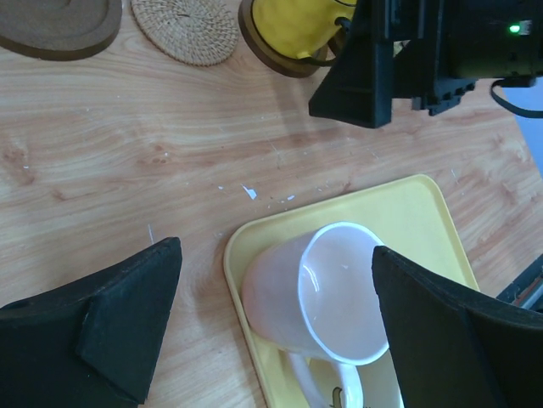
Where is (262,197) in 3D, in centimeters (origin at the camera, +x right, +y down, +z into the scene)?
(-1.3, -0.9, 29.9)

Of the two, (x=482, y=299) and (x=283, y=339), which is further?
(x=283, y=339)

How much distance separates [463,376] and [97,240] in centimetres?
22.1

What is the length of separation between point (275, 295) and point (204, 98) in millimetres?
187

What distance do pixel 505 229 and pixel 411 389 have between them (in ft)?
1.678

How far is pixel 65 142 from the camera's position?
228 mm

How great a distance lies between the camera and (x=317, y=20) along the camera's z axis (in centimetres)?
29.7

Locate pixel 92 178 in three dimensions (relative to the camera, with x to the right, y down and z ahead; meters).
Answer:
(-0.129, -0.020, 0.231)

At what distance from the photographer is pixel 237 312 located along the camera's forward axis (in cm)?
25.4

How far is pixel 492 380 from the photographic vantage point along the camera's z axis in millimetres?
65

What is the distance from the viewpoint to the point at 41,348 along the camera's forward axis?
2.44 inches

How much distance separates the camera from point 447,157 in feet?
1.563

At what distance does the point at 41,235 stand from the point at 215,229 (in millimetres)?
117

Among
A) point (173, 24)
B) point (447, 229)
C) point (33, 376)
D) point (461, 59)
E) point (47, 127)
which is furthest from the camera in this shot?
point (447, 229)

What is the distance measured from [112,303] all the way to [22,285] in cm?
15.4

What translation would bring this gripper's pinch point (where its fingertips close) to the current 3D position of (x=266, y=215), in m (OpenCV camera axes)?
(-0.008, -0.011, 0.147)

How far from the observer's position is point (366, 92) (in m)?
0.226

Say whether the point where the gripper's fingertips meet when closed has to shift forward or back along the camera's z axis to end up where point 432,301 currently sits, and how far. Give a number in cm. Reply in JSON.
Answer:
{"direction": "back", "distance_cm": 5.9}

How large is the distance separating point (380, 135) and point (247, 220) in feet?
0.726

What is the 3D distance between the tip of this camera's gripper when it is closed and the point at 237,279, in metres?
0.123

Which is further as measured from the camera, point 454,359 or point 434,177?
point 434,177

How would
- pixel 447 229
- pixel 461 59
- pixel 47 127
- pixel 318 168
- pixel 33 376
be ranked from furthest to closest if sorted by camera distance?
pixel 447 229 → pixel 318 168 → pixel 47 127 → pixel 461 59 → pixel 33 376

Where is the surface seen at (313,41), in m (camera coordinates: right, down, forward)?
(0.036, -0.162, 0.323)

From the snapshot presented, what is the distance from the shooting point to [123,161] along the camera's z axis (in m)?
0.245

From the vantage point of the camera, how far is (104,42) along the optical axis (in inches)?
9.99

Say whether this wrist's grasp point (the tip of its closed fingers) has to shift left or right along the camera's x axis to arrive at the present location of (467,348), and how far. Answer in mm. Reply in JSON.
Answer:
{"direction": "right", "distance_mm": 43}

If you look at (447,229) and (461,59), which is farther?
(447,229)
